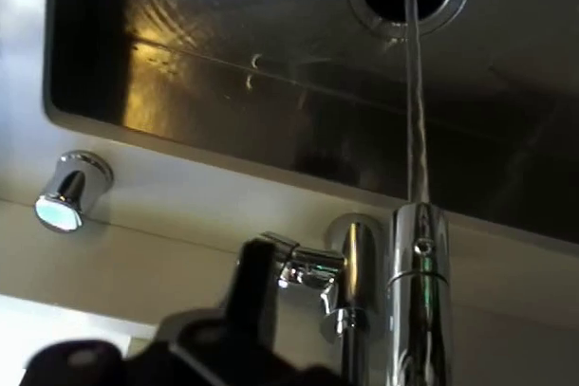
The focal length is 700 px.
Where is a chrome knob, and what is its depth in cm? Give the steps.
Position in the image: (74, 189)
Endpoints: (45, 225), (98, 155)
Size in pixels = sqrt((98 - 45)^2 + (225 - 155)^2) = 88 px
Physical size ≈ 7.1 cm
Depth = focal length * physical size / size in pixels = 700 * 7.1 / 88 = 56.5 cm
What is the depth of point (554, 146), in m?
0.773
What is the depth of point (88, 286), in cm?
58.6
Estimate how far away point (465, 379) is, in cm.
64.4
